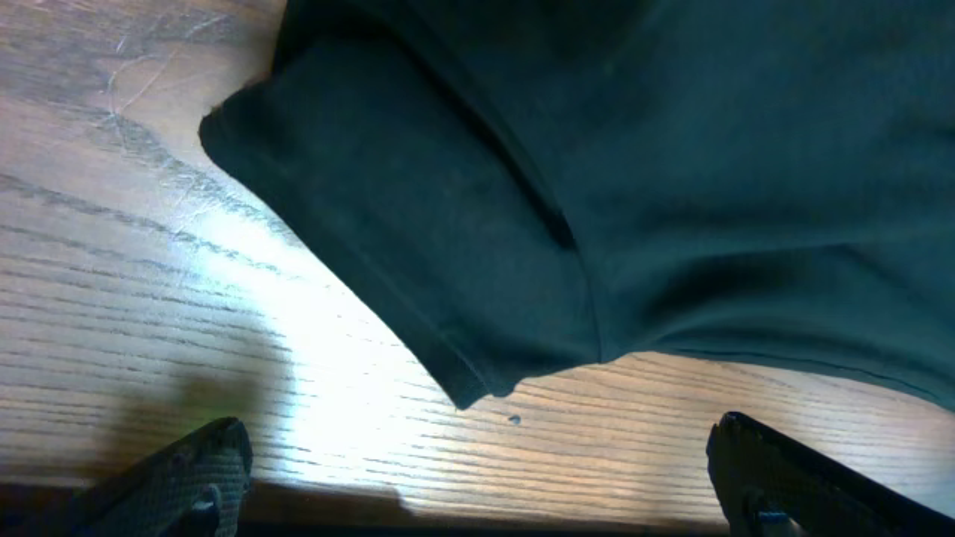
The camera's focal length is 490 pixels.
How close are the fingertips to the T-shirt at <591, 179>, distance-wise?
13cm
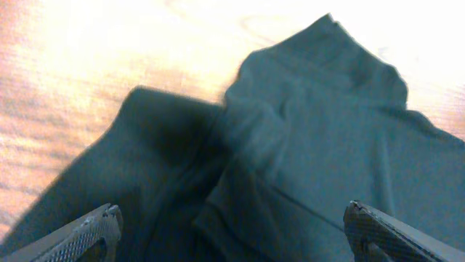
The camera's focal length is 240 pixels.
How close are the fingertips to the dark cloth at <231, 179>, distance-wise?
8cm
